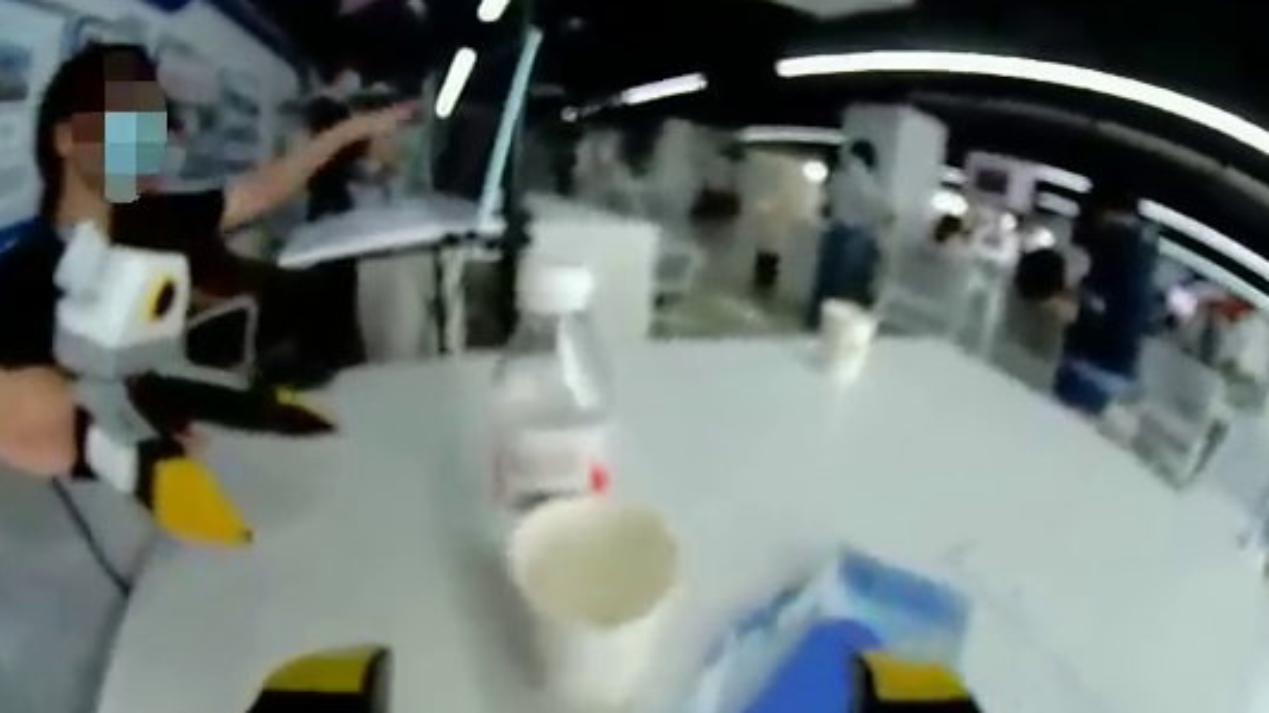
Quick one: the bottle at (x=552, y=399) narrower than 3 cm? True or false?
False
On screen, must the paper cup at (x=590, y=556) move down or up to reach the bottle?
Up
